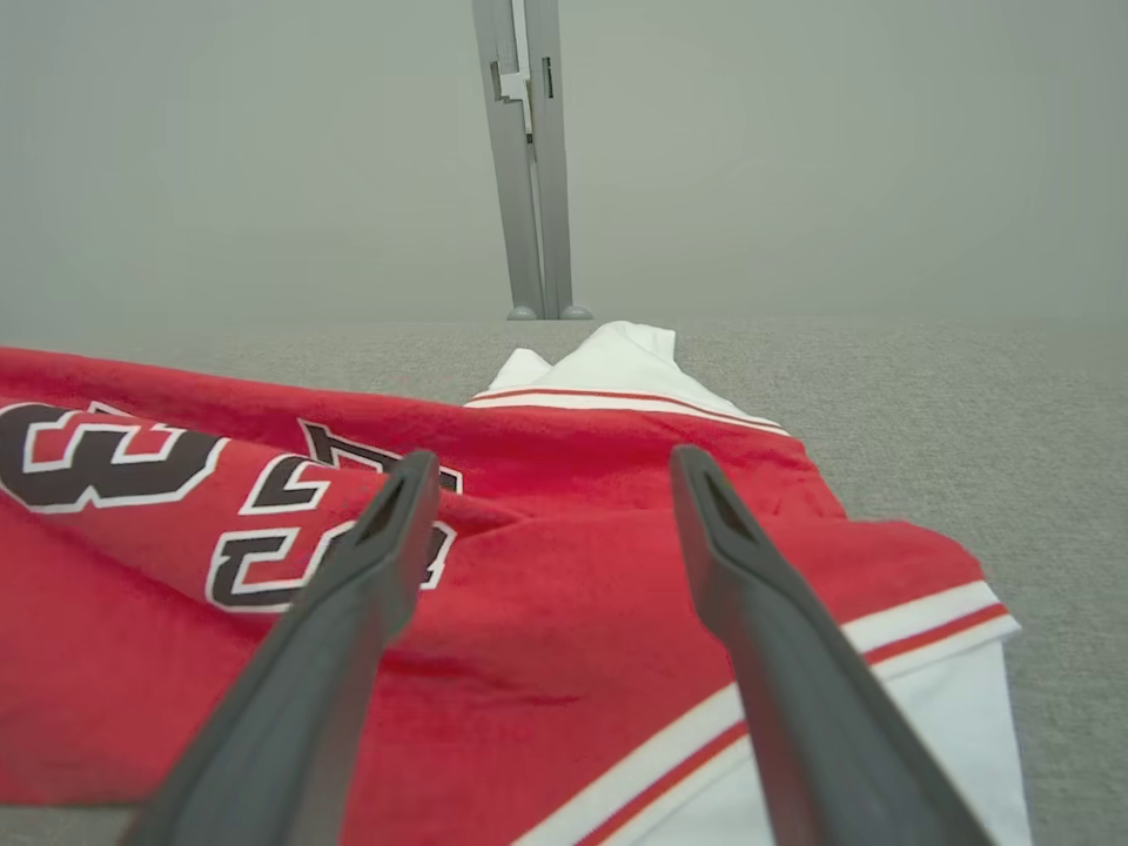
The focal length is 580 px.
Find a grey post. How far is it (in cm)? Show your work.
Location: (534, 153)
Endpoints: (494, 163), (565, 156)
Size in the image = √((565 - 494)² + (163 - 156)²) = 71 px
Actual size ≈ 7.6 cm
Depth = focal length × actual size / size in the image = 580 × 7.6 / 71 = 62.1 cm
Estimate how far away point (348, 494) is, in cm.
16.7
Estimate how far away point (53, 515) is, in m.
0.176
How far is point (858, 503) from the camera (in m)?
0.230
